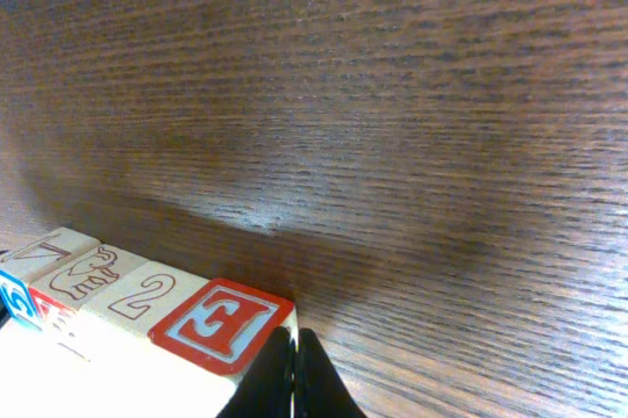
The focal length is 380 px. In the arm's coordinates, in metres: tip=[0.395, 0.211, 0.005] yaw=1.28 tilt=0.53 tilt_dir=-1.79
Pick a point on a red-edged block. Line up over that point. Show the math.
Red-edged block: at (215, 330)
Where the gripper would land: (313, 315)
Gap right in the picture ≈ -0.019 m
Gap up in the picture ≈ 0.001 m
Picture right, in the arm's axes = (cos(yaw), sin(yaw)) = (cos(1.28), sin(1.28)) = (0.287, 0.958)
Picture up, in the arm's axes = (-sin(yaw), cos(yaw)) = (-0.958, 0.287)
Move = gap right × picture right + gap up × picture up = -0.019 × (0.287, 0.958) + 0.001 × (-0.958, 0.287) = (-0.006, -0.018) m
New position = tip + move = (0.395, 0.211) + (-0.006, -0.018) = (0.389, 0.193) m
Length of the move = √((-0.006)² + (-0.018)²) = 0.019 m
Lined up to begin with (within 0.02 m)? 0.019 < 0.02, so yes
